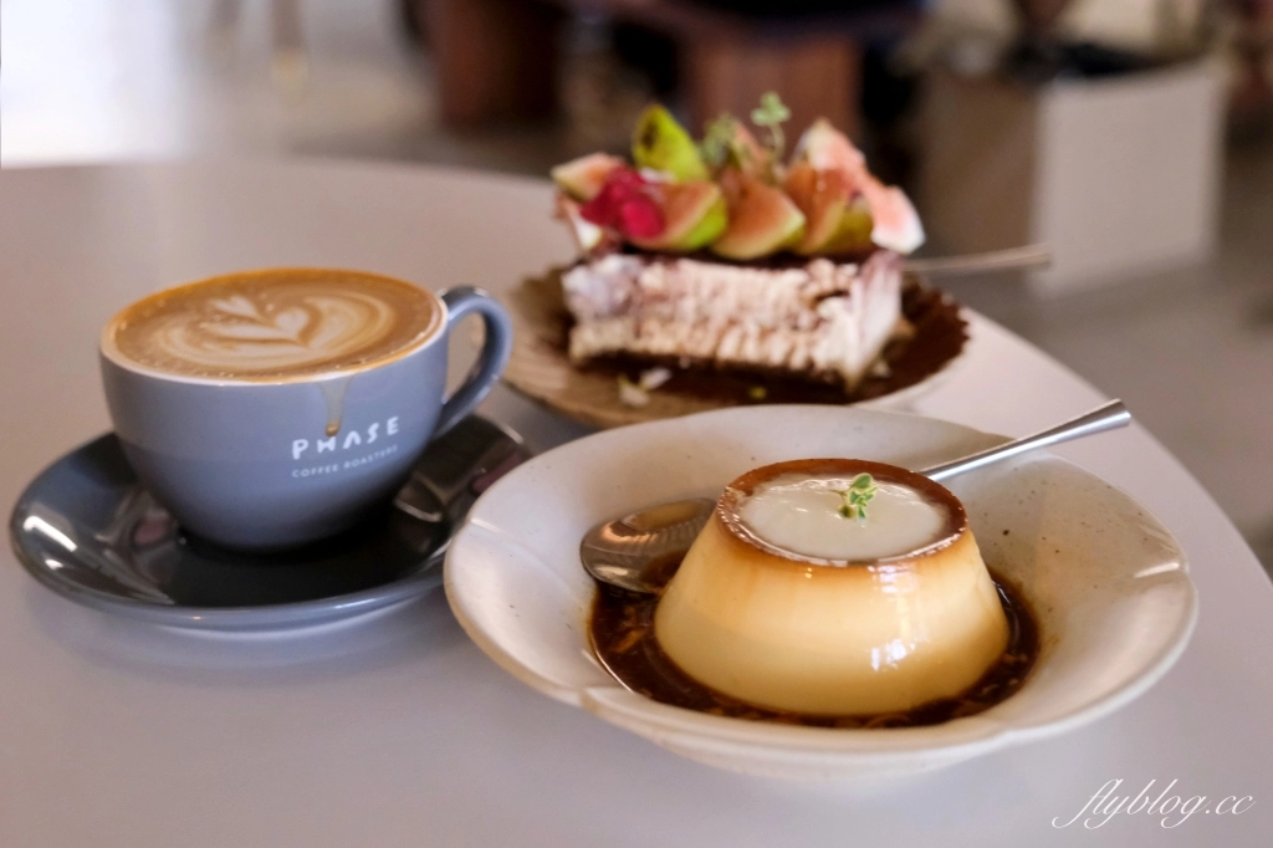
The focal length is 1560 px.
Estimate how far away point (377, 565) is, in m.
0.455
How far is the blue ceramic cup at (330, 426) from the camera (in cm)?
45.6
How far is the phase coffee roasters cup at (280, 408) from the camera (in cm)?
45.6
